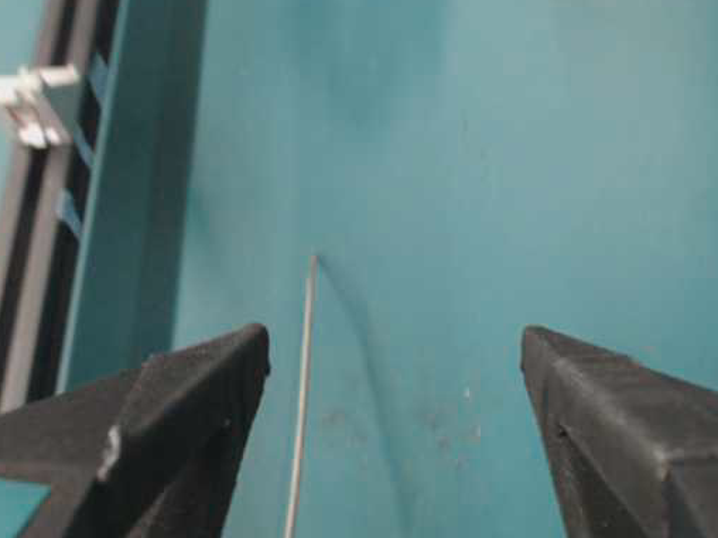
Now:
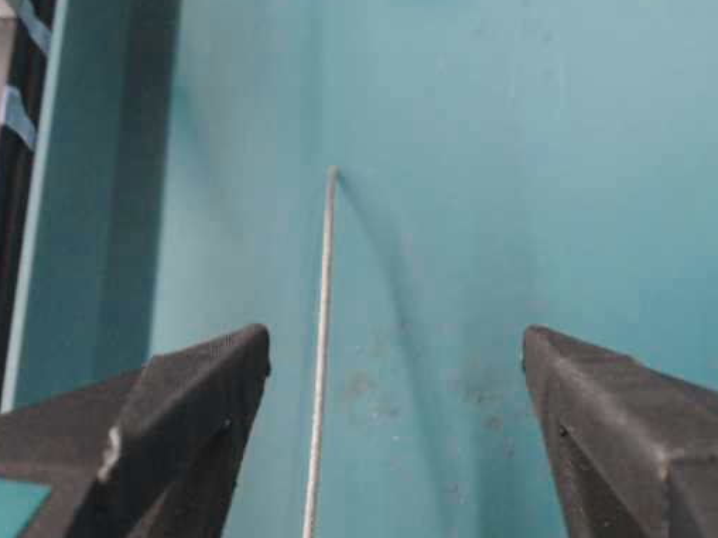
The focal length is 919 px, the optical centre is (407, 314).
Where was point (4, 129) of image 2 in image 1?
[60, 225]
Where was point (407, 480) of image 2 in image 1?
[375, 491]
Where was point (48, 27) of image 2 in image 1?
[92, 149]
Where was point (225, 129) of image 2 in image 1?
[229, 224]
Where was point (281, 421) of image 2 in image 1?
[273, 448]
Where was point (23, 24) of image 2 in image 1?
[74, 145]
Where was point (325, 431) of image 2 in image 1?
[308, 454]
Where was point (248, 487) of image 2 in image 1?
[245, 501]
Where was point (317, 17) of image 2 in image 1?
[302, 139]
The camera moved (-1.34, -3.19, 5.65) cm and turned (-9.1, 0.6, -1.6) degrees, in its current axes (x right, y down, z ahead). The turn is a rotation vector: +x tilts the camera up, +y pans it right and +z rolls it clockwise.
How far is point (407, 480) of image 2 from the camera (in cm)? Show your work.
Same point in image 1: (375, 491)
Lens distortion: small
Corrected for the turn = (375, 491) rotated by (9.1, -0.6, 1.6) degrees = (363, 342)
Disparity in y = 342 - 480 = -138 px
Pixels from centre = 342 - 314 = 28 px
Depth = (focal length · move down - pixels from centre · move ahead) / disparity = (919 · (-3.19) - 28 · 5.65) / (-138) = (-2931.61 - 158.2) / (-138) = -3089.81 / (-138) = 22.4 cm
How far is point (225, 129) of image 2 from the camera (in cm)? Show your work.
Same point in image 1: (229, 224)
Lens distortion: small
Corrected for the turn = (229, 224) rotated by (9.1, -0.6, 1.6) degrees = (218, 67)
Disparity in y = 67 - 129 = -62 px
Pixels from centre = 67 - 314 = -247 px
Depth = (focal length · move down - pixels from centre · move ahead) / disparity = (919 · (-3.19) - (-247) · 5.65) / (-62) = (-2931.61 - (-1395.55)) / (-62) = -1536.06 / (-62) = 24.8 cm
